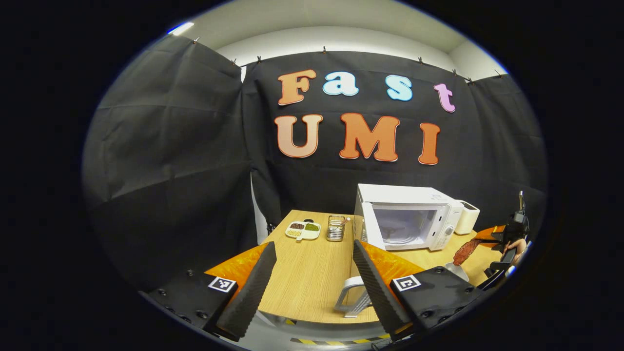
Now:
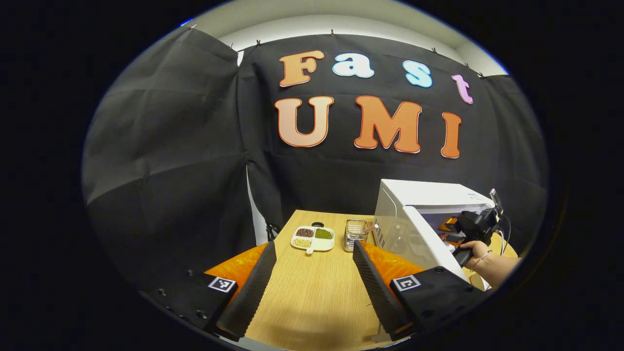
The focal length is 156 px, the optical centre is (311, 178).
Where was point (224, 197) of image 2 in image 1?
[232, 198]
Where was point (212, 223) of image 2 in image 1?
[221, 219]
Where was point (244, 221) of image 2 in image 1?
[248, 220]
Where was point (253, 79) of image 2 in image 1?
[255, 95]
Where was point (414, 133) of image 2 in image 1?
[391, 144]
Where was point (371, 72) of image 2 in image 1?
[356, 90]
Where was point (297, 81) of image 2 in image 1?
[292, 100]
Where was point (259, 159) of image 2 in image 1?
[262, 167]
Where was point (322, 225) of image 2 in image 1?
[312, 221]
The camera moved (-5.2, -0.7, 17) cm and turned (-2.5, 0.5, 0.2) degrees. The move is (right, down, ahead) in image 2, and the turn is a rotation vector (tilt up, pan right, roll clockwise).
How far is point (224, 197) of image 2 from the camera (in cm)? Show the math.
Same point in image 1: (232, 198)
Lens distortion: too large to triangulate
Depth by eye ≈ 72.6 cm
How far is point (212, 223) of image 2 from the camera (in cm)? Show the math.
Same point in image 1: (221, 219)
Lens distortion: too large to triangulate
Depth by eye ≈ 62.6 cm
